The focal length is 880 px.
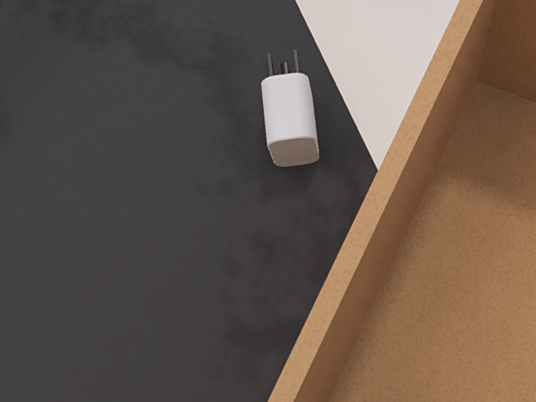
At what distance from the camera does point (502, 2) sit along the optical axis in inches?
13.99

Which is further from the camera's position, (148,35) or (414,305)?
(148,35)

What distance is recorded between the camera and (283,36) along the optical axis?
1.494 ft

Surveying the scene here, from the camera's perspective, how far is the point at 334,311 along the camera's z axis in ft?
0.956

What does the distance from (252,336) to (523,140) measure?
0.521 feet

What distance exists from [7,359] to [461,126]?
0.247 m

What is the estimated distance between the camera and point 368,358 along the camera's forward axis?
1.315ft

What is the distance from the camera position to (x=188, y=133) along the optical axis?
44.7 centimetres

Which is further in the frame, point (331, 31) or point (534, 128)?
point (331, 31)

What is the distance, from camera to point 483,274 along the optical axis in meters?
0.405

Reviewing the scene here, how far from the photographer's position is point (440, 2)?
0.450 m

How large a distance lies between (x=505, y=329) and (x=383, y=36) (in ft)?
0.521

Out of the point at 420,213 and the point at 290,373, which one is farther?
the point at 420,213

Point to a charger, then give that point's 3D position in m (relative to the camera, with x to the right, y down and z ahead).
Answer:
[289, 116], at (0.010, -0.038, 0.401)

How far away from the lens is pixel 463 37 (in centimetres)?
31.3

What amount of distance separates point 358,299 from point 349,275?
0.048 metres

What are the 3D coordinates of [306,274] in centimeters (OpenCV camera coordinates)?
(1.9, 3.5, 41.9)

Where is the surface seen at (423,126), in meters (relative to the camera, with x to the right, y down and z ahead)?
(0.054, -0.026, 0.306)
